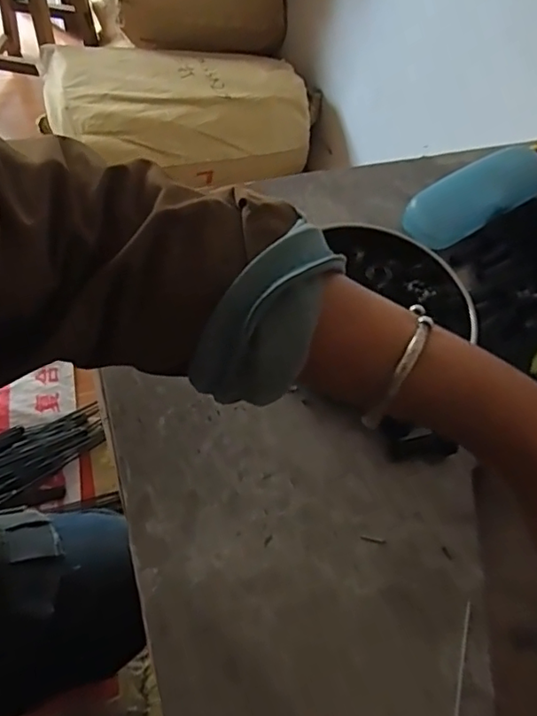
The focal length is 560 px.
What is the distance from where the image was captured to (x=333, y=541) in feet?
1.12

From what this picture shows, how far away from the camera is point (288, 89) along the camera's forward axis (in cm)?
119.2

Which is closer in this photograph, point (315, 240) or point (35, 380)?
point (315, 240)

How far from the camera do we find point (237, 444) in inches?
13.97

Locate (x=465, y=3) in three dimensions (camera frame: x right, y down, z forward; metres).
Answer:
(0.526, -0.950, 1.449)

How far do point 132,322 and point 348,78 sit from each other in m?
1.67

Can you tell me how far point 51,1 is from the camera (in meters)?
1.61

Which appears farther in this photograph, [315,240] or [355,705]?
[355,705]

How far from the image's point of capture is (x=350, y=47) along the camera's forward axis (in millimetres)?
1555

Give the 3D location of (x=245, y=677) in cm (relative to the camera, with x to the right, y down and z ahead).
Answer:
(-1.4, 15.4, 29.8)

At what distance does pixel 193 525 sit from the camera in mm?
330

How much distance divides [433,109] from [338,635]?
1.68 m

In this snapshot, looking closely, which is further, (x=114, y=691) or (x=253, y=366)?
(x=114, y=691)

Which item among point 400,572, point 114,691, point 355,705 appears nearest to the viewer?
point 355,705

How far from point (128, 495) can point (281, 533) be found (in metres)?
0.09

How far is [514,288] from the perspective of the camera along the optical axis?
0.43 meters

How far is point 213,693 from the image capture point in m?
0.29

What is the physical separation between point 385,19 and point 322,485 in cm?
155.4

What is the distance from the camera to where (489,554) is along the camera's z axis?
34.5 cm

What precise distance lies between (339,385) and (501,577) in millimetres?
163

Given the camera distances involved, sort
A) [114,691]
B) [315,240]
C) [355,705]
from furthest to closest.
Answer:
1. [114,691]
2. [355,705]
3. [315,240]

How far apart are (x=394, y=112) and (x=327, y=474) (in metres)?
1.60

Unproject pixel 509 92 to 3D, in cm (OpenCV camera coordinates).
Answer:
(68.6, -76.5, 160.5)
